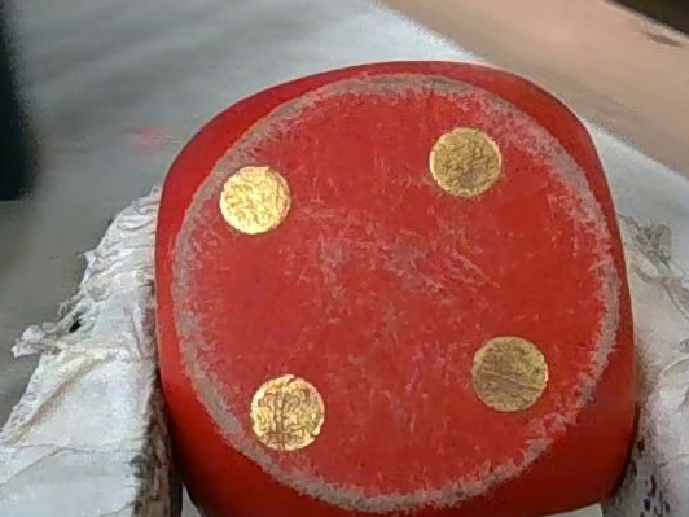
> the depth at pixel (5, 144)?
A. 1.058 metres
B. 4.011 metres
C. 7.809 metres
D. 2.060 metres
A
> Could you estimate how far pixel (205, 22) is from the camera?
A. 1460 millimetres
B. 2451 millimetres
A
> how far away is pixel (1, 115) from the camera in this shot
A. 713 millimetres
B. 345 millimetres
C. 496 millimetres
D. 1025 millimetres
D
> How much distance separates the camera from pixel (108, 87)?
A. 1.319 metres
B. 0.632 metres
A
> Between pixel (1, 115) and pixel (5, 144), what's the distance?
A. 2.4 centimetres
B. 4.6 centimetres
B
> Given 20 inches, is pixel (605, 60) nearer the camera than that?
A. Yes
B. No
B
